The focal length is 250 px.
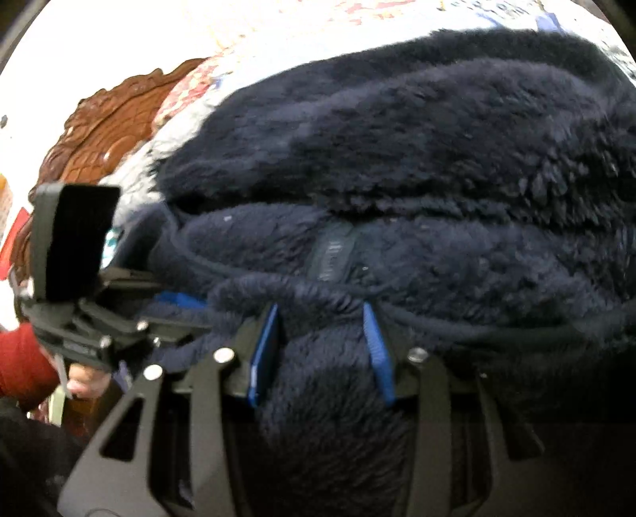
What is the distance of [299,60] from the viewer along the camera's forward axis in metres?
0.44

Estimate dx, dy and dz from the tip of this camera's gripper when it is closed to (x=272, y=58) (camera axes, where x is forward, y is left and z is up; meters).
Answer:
(0.374, 0.139, 0.575)

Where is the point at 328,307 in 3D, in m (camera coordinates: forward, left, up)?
(0.106, -0.003, -0.024)

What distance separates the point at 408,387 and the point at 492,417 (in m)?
0.03

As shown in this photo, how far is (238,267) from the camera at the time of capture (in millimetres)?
129

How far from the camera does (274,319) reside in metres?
0.10

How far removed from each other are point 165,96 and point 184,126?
89.6 cm

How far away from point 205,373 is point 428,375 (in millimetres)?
72

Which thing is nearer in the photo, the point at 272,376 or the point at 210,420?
the point at 210,420

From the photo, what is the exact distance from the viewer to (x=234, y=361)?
0.07 m

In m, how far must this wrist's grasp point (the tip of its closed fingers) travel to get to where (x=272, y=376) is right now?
0.05

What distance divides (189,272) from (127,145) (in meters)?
1.26

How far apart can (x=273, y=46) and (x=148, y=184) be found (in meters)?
0.52

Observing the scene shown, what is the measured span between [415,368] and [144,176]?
1.980 ft

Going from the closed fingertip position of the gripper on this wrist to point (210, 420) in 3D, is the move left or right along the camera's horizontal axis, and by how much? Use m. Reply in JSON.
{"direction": "left", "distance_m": 0.030}

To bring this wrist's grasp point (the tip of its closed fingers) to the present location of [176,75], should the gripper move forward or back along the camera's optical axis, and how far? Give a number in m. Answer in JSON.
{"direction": "forward", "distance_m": 0.803}

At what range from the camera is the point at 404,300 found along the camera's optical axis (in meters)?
0.10

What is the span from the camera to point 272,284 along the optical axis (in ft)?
0.37

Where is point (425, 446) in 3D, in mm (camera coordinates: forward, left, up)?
(41, -25, -46)

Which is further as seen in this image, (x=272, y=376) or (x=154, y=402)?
(x=272, y=376)

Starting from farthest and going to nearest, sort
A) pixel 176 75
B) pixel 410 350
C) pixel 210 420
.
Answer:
pixel 176 75
pixel 410 350
pixel 210 420

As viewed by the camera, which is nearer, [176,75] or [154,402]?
[154,402]

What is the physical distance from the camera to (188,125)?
18.04 inches

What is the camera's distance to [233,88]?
474 millimetres

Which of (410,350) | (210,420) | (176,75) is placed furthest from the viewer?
(176,75)

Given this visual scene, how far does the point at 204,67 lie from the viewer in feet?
2.41

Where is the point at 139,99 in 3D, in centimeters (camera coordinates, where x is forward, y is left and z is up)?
(81.3, 95.8, 80.9)
